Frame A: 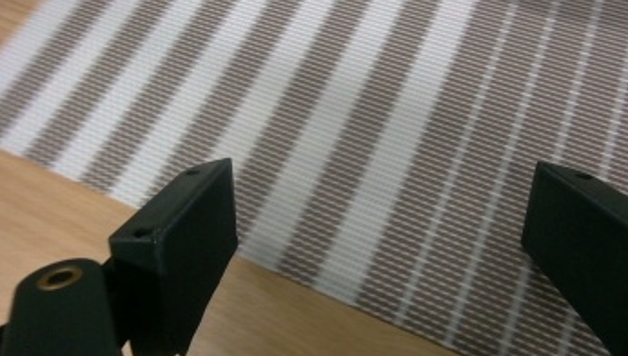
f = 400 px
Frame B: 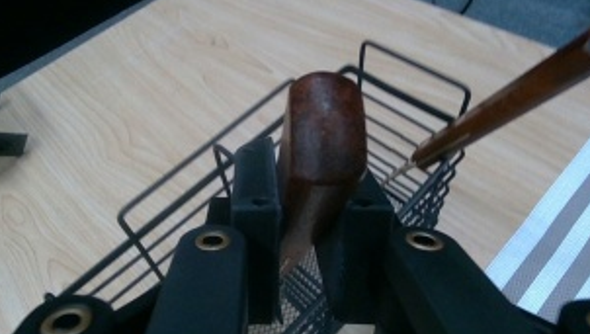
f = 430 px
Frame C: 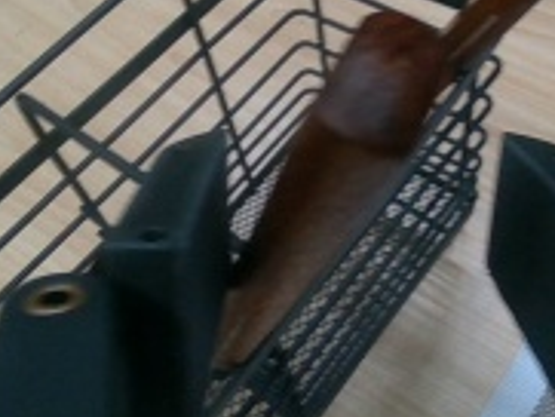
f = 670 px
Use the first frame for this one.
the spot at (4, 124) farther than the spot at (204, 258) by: 5.8 centimeters.
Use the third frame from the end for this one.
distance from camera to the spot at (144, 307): 6.6 centimeters.
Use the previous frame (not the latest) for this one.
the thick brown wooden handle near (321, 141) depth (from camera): 7.2 centimeters.
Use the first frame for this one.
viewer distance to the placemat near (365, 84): 12.4 centimeters.
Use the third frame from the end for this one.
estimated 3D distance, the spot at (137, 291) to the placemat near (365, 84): 8.7 centimeters.
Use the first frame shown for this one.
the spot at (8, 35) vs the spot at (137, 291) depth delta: 8.6 centimeters.
